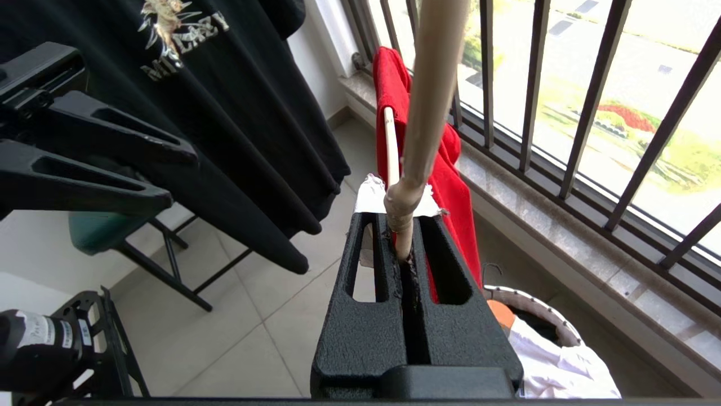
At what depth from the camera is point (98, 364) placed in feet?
1.52

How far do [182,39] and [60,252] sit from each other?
1.33 meters

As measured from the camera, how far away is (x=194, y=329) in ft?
4.80

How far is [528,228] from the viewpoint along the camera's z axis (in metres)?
1.02

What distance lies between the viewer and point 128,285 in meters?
1.73

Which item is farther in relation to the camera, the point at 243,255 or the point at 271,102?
the point at 243,255

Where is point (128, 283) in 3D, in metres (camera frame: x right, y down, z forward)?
(-1.128, 0.365, 1.734)

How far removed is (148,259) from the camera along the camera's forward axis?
1216mm

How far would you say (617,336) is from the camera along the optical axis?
1.04m

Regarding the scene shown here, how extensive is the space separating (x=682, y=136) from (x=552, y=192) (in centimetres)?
36.5

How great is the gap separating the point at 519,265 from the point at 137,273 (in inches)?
66.63

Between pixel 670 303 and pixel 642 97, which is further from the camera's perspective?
pixel 670 303

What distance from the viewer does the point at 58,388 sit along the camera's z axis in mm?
456

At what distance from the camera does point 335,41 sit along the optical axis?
1.45 metres

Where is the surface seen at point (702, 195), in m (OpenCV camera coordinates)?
(0.618, -0.021, 0.668)

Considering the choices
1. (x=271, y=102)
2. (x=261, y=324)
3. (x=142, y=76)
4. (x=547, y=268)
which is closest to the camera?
(x=142, y=76)

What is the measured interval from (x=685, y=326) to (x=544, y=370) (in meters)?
0.32
